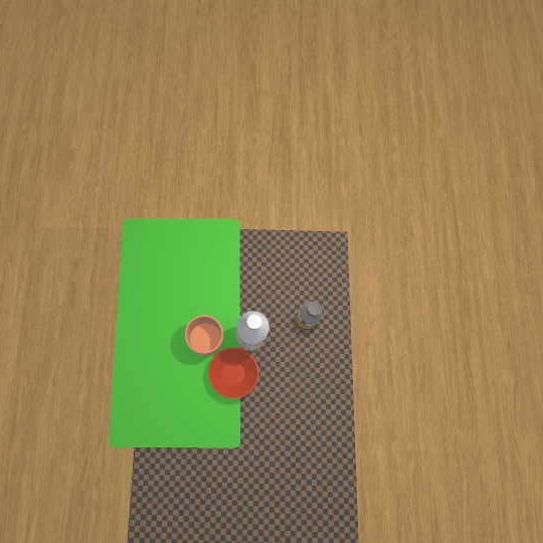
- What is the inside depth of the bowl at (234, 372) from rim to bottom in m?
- 0.031 m
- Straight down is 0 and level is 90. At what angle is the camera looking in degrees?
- 16 degrees
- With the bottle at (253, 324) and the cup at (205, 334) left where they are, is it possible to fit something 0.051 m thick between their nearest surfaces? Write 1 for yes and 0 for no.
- 0
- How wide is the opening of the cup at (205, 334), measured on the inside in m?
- 0.081 m
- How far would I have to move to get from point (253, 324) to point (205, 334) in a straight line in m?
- 0.233 m
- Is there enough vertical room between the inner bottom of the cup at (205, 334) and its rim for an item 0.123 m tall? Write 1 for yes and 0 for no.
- 0
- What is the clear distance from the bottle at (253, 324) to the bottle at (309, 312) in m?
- 0.080 m
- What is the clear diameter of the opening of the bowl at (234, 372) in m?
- 0.110 m
